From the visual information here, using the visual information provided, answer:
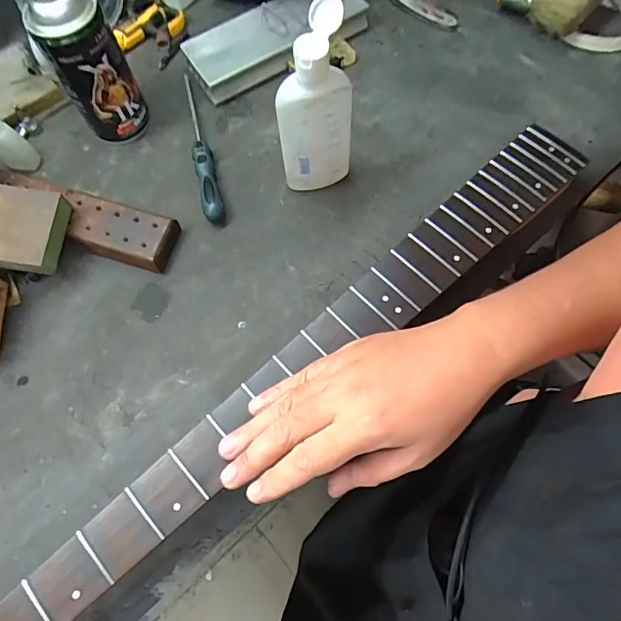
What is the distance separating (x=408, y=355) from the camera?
0.30m

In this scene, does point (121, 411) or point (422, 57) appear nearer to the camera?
point (121, 411)

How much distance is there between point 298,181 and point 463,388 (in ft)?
0.84

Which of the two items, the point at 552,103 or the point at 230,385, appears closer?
the point at 230,385

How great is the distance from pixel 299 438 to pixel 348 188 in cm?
26.6

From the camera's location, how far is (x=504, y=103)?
488 mm

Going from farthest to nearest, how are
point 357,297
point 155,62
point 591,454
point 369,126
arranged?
point 155,62
point 369,126
point 357,297
point 591,454

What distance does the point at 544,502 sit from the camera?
0.29 meters

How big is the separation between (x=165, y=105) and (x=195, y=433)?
371 mm

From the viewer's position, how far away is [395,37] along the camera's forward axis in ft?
1.78

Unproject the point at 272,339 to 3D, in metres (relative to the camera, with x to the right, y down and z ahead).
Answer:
(-0.034, 0.026, 0.401)

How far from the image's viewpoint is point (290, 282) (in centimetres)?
41.8

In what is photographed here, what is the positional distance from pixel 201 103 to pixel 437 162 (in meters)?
0.26

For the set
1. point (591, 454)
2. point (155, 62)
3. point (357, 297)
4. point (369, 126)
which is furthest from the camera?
point (155, 62)

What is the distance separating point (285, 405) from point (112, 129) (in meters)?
0.35

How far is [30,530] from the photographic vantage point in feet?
1.14

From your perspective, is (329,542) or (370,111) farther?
(329,542)

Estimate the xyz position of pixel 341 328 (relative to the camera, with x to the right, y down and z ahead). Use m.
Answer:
(0.024, 0.014, 0.363)

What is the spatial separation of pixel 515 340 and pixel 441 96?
0.30 metres

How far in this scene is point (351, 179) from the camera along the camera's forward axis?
0.46 metres

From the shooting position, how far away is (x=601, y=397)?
0.916 ft

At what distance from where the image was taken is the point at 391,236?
0.44 m

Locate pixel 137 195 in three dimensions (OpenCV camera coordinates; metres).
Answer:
(-0.179, -0.118, 0.473)
